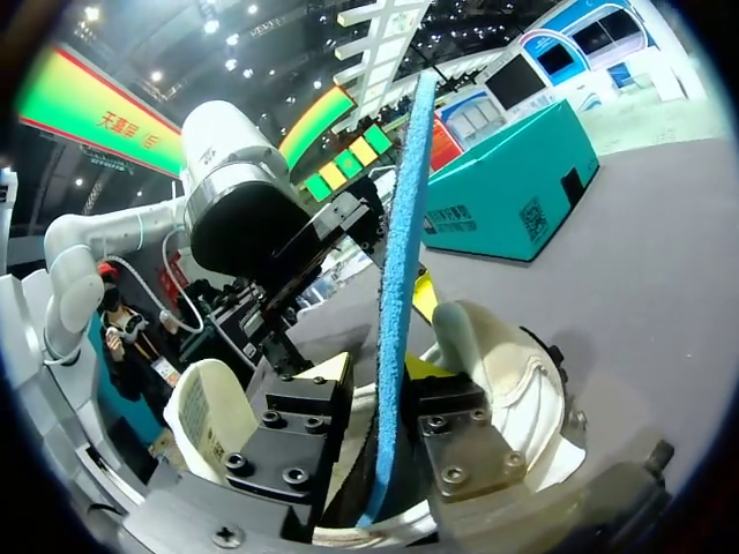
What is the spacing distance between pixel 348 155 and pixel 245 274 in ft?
25.122

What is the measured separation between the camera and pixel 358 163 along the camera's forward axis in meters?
7.103

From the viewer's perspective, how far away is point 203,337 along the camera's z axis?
165.4 cm

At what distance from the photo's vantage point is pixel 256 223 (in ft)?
0.429

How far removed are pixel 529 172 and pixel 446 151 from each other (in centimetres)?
751.2

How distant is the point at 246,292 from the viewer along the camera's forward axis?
2.217m

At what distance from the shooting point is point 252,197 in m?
0.116

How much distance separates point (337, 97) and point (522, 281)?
7.315m

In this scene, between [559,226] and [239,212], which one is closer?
[239,212]

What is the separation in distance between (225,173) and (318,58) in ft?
23.043

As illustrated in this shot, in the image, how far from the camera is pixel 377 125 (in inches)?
274.65

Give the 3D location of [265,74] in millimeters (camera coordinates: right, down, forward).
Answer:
(-2633, -4586, 4096)

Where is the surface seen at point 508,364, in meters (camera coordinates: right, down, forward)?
(0.047, 0.035, 0.072)

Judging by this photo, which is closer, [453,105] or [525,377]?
[525,377]

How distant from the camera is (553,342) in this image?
15.3cm

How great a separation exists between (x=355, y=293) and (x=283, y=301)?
525 mm

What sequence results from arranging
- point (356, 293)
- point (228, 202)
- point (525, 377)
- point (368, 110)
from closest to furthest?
1. point (525, 377)
2. point (228, 202)
3. point (356, 293)
4. point (368, 110)

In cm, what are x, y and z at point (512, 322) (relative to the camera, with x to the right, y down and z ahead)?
(13.5, 5.6, 21.0)

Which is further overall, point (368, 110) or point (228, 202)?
point (368, 110)

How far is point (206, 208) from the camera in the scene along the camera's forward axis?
102mm

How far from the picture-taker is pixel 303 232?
0.159 meters

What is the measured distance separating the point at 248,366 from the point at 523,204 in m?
2.151

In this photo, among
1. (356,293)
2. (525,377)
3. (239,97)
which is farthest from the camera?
(239,97)
